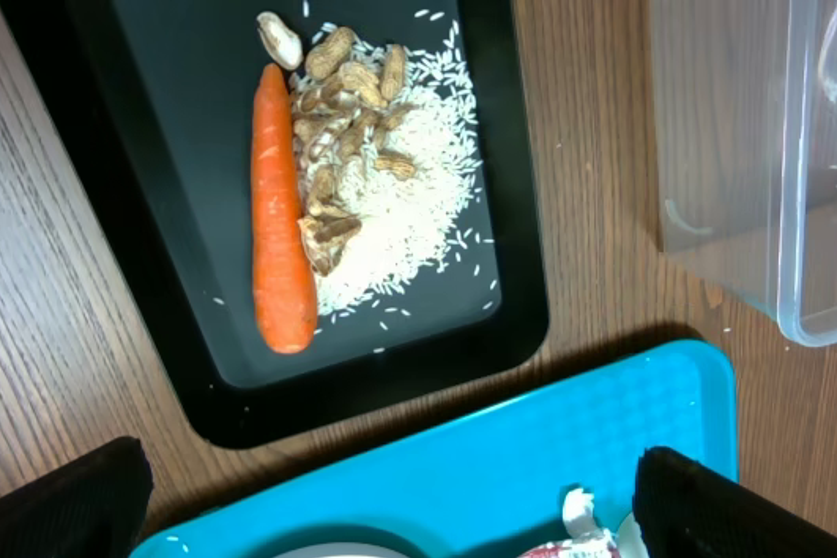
If this image were split down the middle into two tiles, which tile would lack the carrot, left or right?
Right.
If you kept only the pixel columns with index below width / 2, would the carrot still be visible?
Yes.
